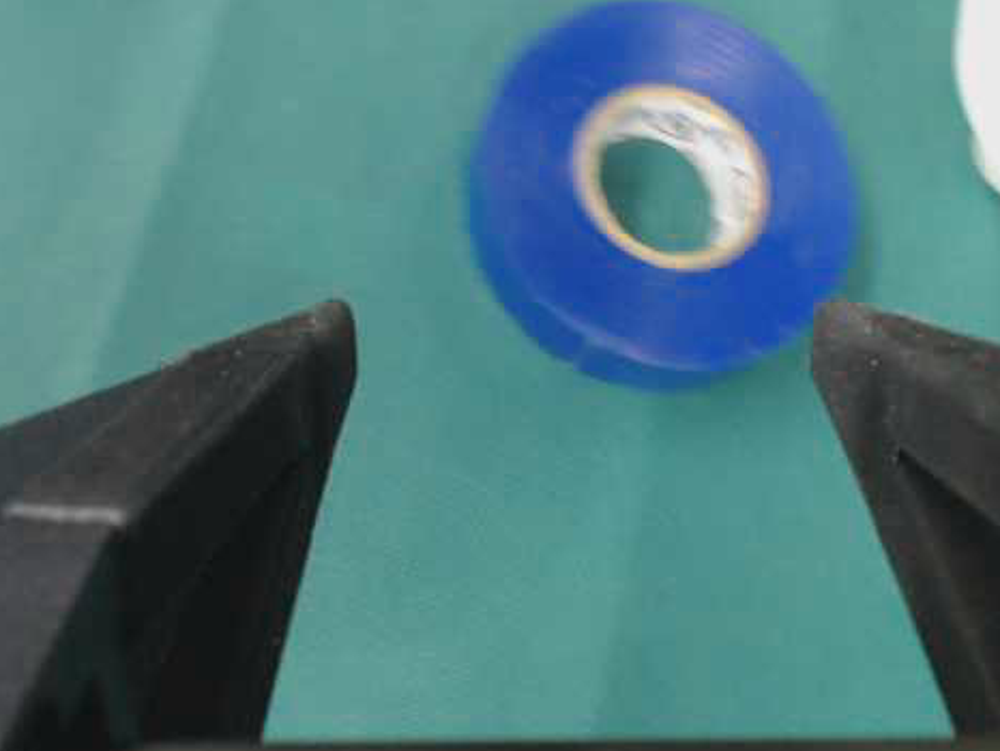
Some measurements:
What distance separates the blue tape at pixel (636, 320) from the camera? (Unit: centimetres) Roughly 25.4 centimetres from the viewpoint.
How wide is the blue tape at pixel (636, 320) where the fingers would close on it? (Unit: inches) 3.0 inches wide.
